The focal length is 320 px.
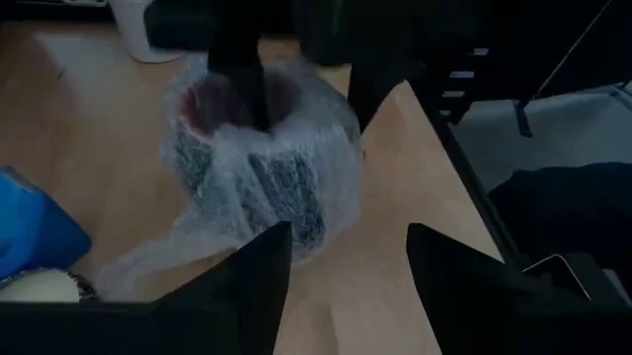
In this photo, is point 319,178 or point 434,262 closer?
point 434,262

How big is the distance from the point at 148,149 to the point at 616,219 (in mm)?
716

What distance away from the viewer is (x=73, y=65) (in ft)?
1.22

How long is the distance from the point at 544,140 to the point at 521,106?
0.24 m

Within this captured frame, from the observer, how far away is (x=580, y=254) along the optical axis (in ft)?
0.76

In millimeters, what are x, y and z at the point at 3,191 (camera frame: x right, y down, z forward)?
(-194, 7, 195)

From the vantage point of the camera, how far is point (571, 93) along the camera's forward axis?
5.774 ft

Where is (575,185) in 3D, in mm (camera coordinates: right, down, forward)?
(468, 10, 577)

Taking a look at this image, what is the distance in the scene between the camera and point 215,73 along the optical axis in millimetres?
180

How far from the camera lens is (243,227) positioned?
19.5cm

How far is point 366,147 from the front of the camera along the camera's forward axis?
34.8 centimetres

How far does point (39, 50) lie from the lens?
381mm

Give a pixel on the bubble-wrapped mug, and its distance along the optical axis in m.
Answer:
(263, 162), 0.172 m

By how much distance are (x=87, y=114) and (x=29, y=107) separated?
0.06m

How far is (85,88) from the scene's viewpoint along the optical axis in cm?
35.2

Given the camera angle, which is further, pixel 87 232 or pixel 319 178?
pixel 87 232

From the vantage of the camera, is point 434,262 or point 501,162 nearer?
point 434,262

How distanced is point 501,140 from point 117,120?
162.5 centimetres
